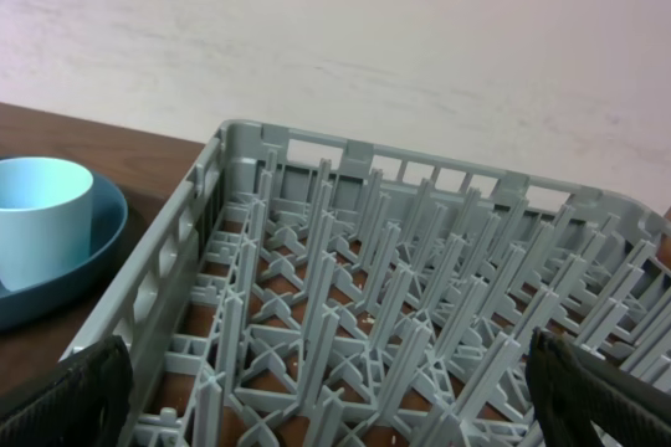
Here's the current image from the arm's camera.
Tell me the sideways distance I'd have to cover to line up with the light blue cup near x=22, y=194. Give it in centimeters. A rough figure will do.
Should be 22 cm to the left.
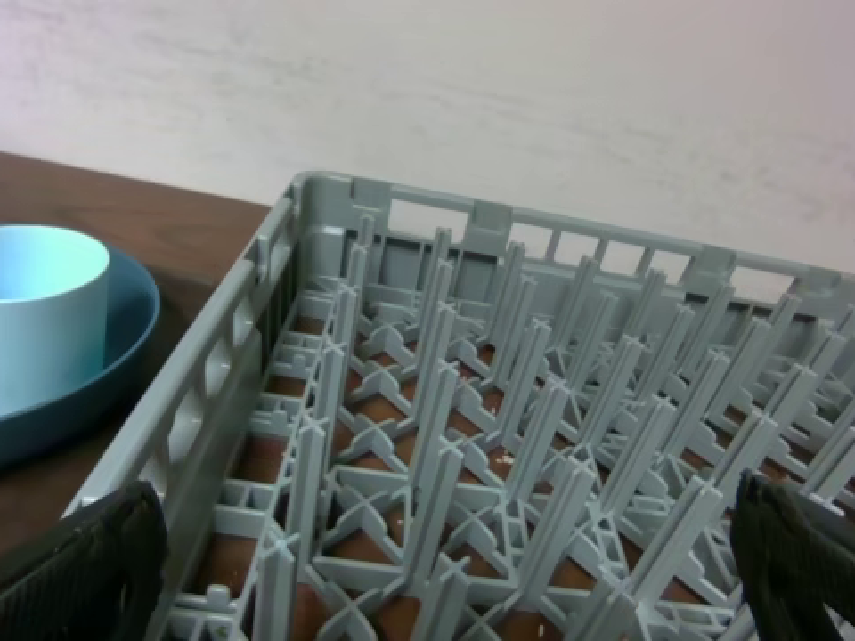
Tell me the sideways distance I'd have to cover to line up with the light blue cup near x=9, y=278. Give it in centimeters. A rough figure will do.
Should be 22 cm to the left.
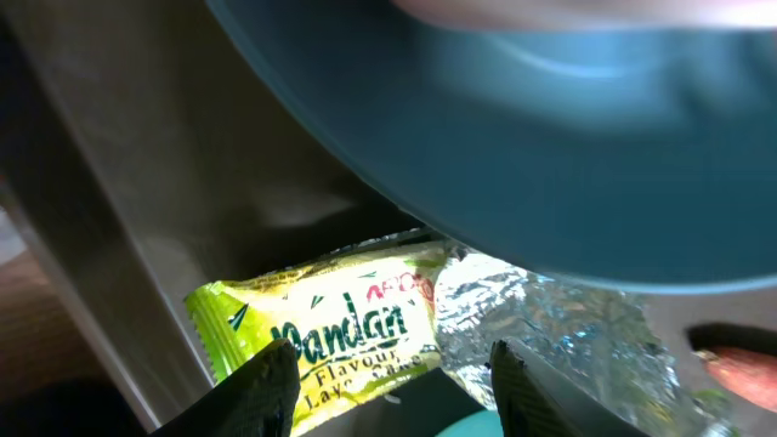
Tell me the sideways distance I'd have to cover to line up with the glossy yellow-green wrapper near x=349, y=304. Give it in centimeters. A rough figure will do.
Should be 1 cm to the left.
